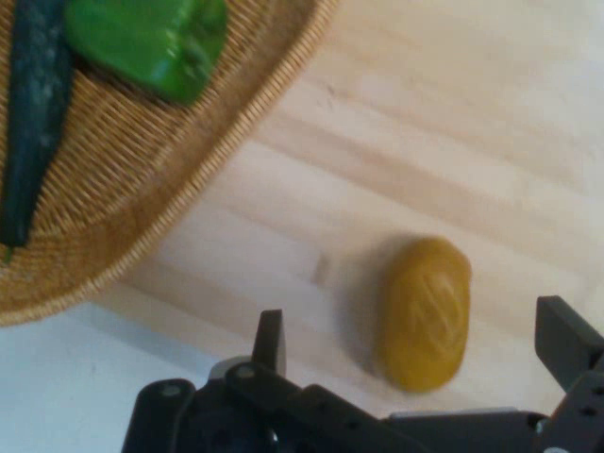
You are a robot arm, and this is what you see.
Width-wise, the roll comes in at 1.9 inches.
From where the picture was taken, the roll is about 11.9 inches away.
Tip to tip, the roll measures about 3.4 inches.
